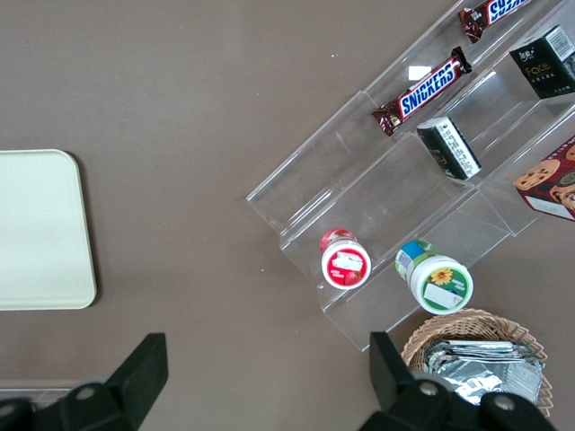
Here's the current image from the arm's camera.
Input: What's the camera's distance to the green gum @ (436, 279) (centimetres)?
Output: Looks like 32.1 centimetres.
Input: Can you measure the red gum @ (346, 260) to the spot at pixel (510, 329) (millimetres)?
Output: approx 355 millimetres
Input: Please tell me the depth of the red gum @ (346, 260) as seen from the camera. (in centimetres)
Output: Roughly 38.4 centimetres.
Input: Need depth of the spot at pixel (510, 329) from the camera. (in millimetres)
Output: The camera is 545 millimetres from the spot at pixel (510, 329).
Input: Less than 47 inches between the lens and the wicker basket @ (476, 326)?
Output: yes
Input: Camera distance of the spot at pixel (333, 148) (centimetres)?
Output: I'd estimate 52.9 centimetres.
